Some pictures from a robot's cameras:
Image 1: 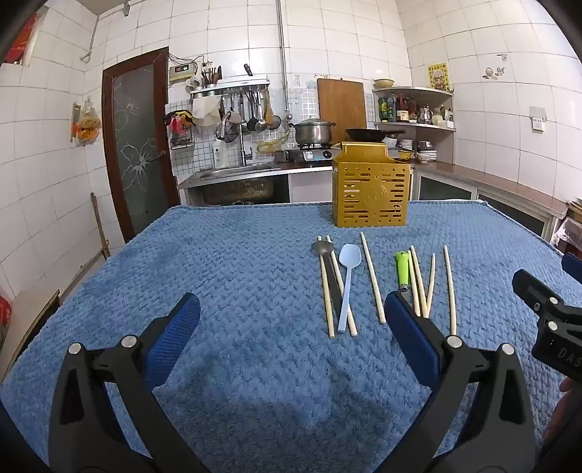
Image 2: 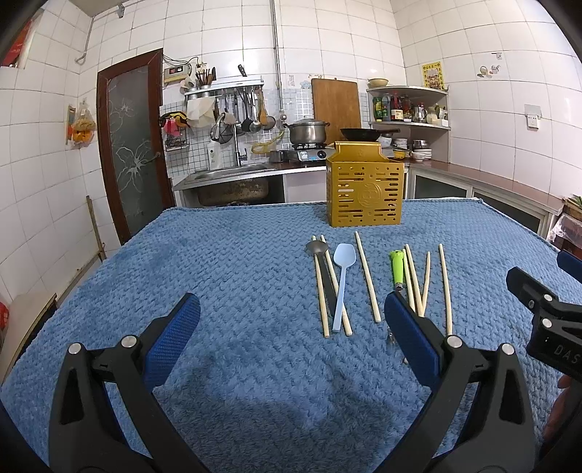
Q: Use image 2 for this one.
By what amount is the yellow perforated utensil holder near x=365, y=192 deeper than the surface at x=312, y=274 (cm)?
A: 11.5 cm
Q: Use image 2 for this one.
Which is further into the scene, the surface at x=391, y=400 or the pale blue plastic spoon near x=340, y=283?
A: the pale blue plastic spoon near x=340, y=283
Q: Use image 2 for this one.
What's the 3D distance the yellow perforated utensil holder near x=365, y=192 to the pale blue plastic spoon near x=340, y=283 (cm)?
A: 22.1 cm
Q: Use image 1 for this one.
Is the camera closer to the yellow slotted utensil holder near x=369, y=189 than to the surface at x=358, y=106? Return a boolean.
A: true
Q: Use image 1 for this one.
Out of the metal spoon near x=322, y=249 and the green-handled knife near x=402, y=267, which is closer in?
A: the green-handled knife
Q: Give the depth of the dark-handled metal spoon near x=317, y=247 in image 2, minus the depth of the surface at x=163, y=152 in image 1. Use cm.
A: -113.5 cm
